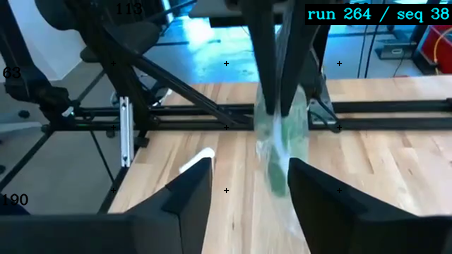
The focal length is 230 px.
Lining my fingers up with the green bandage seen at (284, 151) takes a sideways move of 20 mm to the right.
